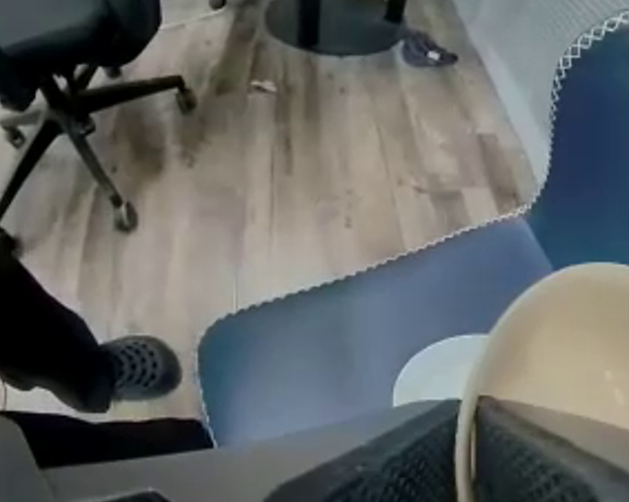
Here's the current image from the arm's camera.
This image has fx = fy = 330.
In terms of distance to the camera, between the point at x=316, y=105 and the cream bowl seen at x=618, y=374 the larger belongs to the point at x=316, y=105.
From the lens, the point at x=187, y=227 is about 35.4 in away.
The z-distance from the camera to the point at x=545, y=52 is 30.9 in.
The point at x=192, y=74 appears at a camera distance of 44.9 in.
